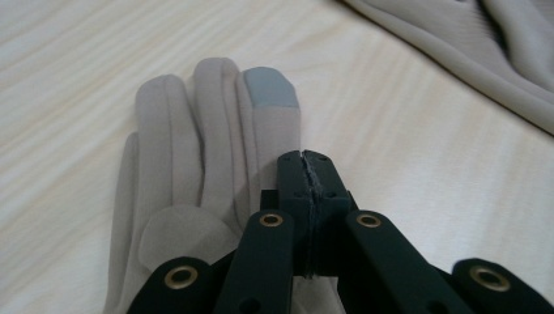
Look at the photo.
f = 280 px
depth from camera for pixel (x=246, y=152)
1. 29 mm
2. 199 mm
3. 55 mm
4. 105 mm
4
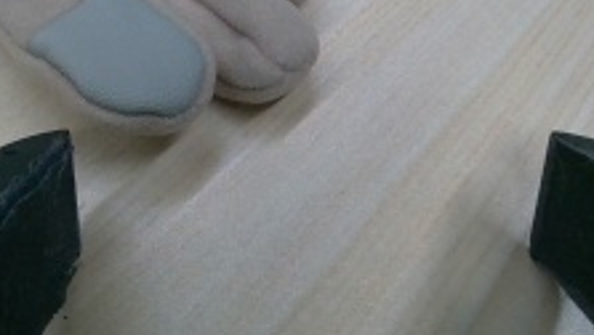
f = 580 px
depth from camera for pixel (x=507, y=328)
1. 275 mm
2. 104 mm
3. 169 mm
2
